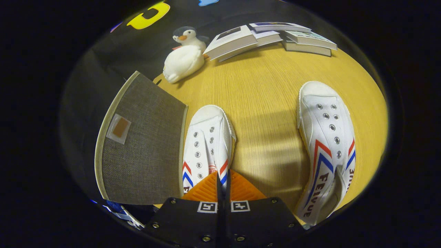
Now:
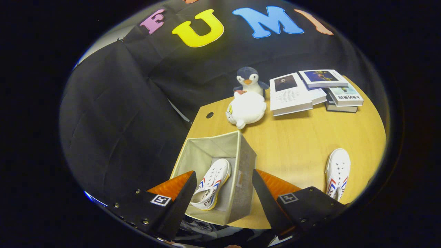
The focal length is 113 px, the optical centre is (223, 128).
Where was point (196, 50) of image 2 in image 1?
[144, 30]
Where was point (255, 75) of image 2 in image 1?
[191, 30]
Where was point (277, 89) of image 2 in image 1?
[218, 38]
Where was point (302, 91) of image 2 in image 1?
[245, 31]
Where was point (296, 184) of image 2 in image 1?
[243, 142]
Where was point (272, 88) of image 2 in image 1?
[214, 39]
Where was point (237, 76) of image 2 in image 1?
[173, 36]
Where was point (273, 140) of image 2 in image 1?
[208, 87]
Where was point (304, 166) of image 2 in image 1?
[254, 112]
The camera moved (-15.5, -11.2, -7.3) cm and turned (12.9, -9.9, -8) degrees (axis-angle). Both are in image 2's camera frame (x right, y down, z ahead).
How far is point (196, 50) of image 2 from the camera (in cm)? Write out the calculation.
Match in image 1: (144, 30)
Lens distortion: too large to triangulate
Estimated depth ≈ 54.6 cm
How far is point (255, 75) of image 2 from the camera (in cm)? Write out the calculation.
Match in image 1: (191, 30)
Lens distortion: too large to triangulate
Estimated depth ≈ 43.1 cm
